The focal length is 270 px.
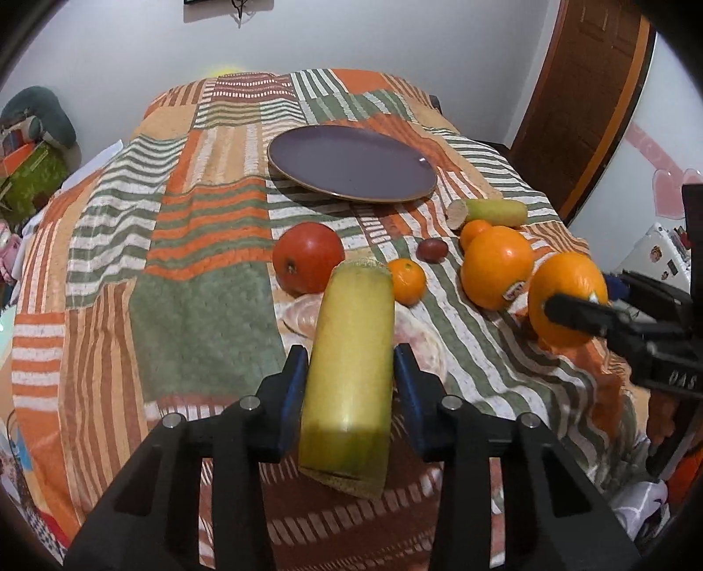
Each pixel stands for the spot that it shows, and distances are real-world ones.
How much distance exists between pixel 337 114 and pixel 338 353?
44.1cm

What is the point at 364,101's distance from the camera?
1.439ft

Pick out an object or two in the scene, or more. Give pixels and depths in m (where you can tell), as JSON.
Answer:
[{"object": "wooden door", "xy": [584, 101]}, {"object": "small mandarin", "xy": [408, 281], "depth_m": 0.176}, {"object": "dark grape", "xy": [432, 250], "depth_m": 0.211}, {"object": "purple plate", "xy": [351, 169], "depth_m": 0.284}, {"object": "red tomato", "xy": [307, 257], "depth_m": 0.163}]

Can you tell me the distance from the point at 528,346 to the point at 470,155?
0.325 m

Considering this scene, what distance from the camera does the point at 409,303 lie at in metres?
0.181

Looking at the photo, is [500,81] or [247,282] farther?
[500,81]

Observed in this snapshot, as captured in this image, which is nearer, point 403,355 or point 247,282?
point 403,355

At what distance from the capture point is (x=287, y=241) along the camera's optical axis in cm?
16.9

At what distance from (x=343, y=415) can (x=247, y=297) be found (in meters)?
0.114

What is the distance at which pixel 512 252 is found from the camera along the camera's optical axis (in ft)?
0.559

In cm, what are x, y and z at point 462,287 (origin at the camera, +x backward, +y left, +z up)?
(-20.6, -8.9, -0.3)

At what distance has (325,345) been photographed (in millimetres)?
110

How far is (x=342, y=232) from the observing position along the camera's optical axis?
0.227 meters

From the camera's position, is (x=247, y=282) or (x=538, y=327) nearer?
(x=538, y=327)

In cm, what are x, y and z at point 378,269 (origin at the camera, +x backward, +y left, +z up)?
(-13.7, -1.3, 0.7)

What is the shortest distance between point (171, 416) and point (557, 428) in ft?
0.678

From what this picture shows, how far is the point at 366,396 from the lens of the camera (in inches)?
3.73

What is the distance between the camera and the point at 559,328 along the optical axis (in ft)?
0.403
